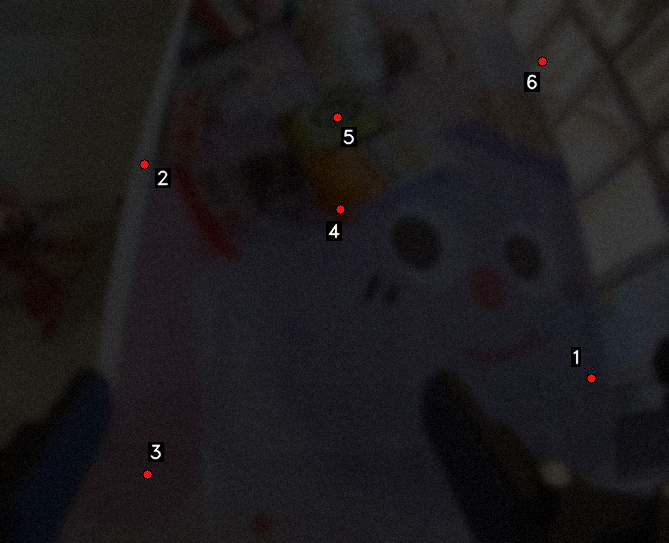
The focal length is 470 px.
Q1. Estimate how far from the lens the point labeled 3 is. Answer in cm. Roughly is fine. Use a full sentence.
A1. The point labeled 3 lies at roughly 23 cm from the camera.

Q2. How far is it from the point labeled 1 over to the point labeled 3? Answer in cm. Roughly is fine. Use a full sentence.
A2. A straight line from the point labeled 1 to the point labeled 3 would be 34 cm long.

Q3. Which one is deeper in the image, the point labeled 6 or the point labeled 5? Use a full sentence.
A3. Between the point labeled 5 and the point labeled 6, the object deeper in the scene is the point labeled 6.

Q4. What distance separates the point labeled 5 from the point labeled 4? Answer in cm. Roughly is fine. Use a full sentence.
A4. As the crow flies, the point labeled 5 to the point labeled 4 is 7 cm.

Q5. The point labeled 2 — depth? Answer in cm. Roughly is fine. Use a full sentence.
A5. Relative to the camera, the point labeled 2 sits at a depth of 21 cm.

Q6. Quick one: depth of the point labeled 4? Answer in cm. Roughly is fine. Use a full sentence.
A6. The range from the camera to the point labeled 4 is 31 cm.

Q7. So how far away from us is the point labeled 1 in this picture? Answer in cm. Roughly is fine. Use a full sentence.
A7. The distance from the camera to the point labeled 1 is 35 cm.

